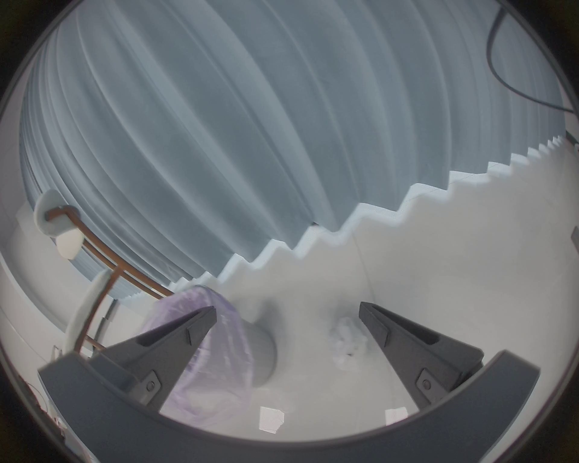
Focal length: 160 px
Pixel (243, 171) vs pixel (166, 272): is the first one nearer the camera? Answer yes or no.
Yes.
Pixel (310, 319) vs pixel (174, 206): is the first one nearer the camera? Answer yes or no.
Yes.
Pixel (315, 224) vs pixel (310, 89): is the first one nearer the camera? Answer yes or no.
No.
how far is pixel (262, 266) from pixel (310, 319) in real life
(Unit: m) Just the number.
0.308
From where this photo was taken, how far away is pixel (262, 266) (m)? Just the number.
0.623
